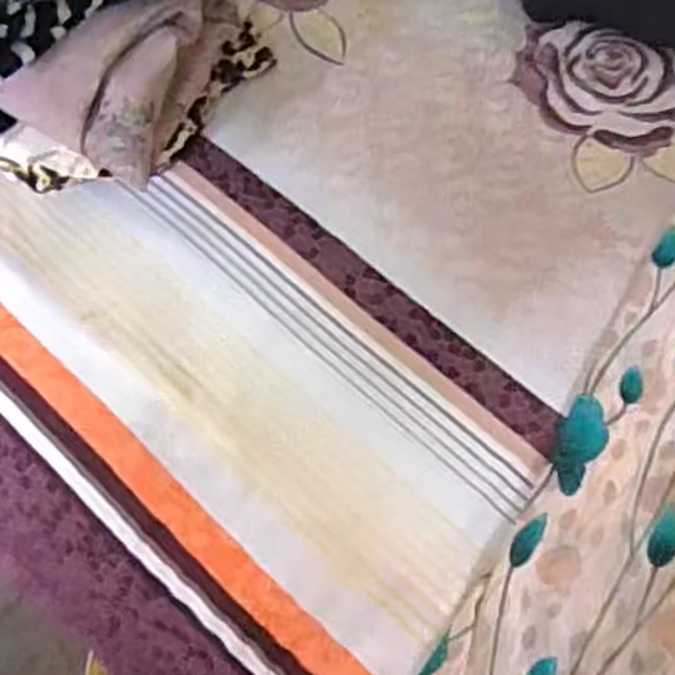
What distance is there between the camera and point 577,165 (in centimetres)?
55.8

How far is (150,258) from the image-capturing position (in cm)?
53.6

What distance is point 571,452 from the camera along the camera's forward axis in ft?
1.521

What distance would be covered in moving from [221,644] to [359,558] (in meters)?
0.094

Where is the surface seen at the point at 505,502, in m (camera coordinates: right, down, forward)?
(0.089, 0.088, 0.459)

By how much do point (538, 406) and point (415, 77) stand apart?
0.855 feet

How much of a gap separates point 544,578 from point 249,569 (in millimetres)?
157

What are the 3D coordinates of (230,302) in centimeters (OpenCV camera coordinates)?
(-6.5, -2.2, 51.6)

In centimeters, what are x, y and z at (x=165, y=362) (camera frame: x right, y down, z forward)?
(-10.4, 1.5, 51.1)

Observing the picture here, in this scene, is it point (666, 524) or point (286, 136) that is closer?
point (666, 524)

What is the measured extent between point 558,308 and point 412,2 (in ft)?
0.938

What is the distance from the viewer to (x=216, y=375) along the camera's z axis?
0.502 meters

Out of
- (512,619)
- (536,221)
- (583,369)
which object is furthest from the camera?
(536,221)

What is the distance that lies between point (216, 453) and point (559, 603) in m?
0.201

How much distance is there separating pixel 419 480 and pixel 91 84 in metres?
0.287

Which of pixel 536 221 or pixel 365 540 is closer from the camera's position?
pixel 365 540

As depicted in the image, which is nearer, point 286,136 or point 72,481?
point 72,481

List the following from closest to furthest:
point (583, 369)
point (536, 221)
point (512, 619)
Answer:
1. point (512, 619)
2. point (583, 369)
3. point (536, 221)

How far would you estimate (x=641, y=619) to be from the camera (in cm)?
43.2

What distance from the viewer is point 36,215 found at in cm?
55.5

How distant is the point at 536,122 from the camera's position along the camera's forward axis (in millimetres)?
581

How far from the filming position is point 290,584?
0.460 meters

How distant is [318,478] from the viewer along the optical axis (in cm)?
47.7
